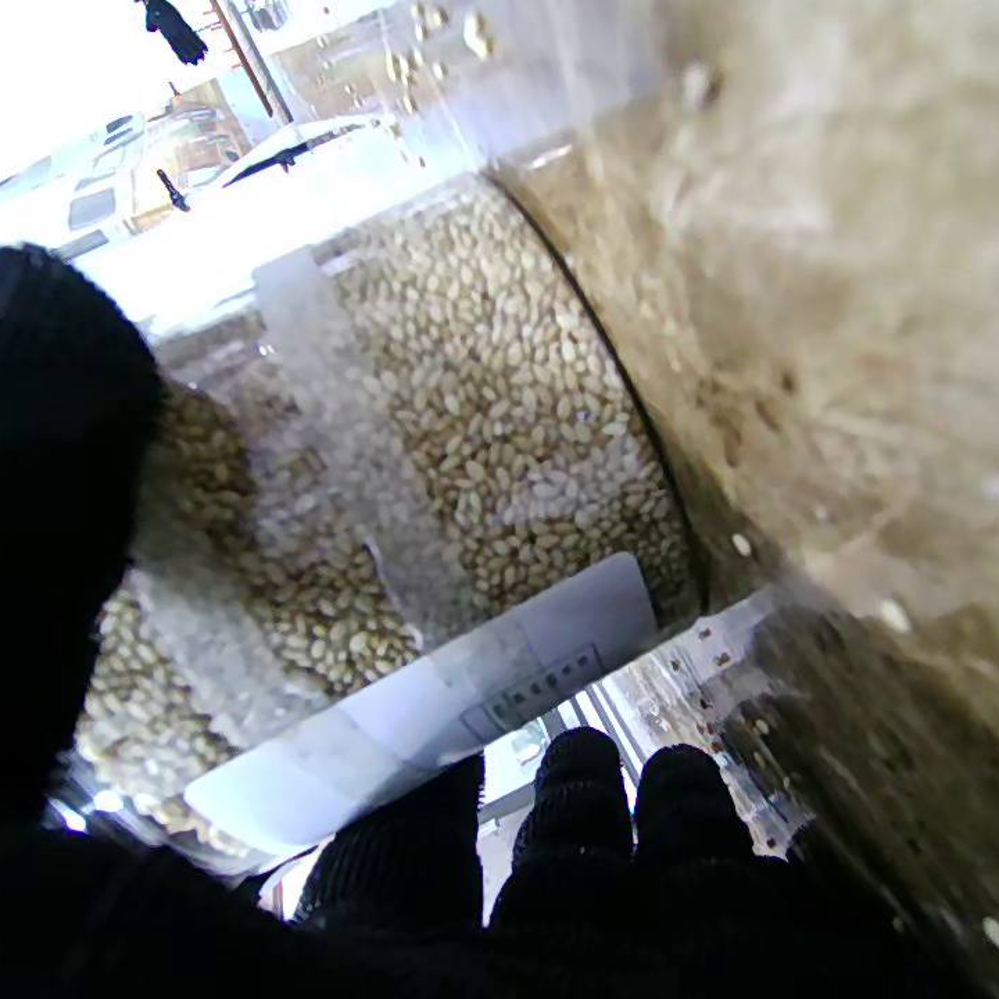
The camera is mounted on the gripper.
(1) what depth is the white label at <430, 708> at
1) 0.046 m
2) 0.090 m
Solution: 2
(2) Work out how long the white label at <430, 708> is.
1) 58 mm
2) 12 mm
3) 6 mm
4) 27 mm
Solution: 1
